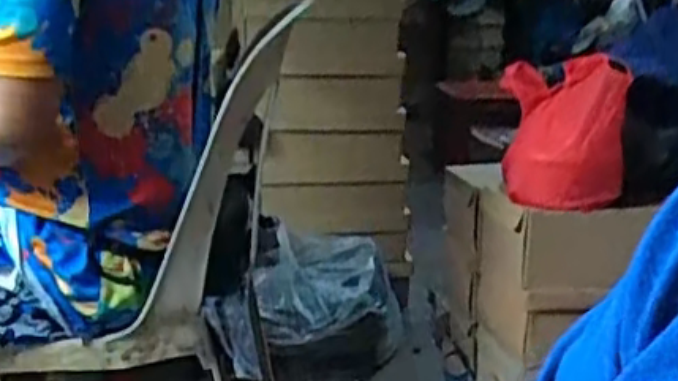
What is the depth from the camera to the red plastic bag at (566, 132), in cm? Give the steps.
Edges: (567, 60), (566, 211)
Physical size across the line of sight ~ 18.9 cm
Size in pixels = sqrt((567 - 566)**2 + (211 - 60)**2) = 151 px
Focal length ~ 880 px
Depth = focal length * physical size / size in pixels = 880 * 18.9 / 151 = 110.1 cm
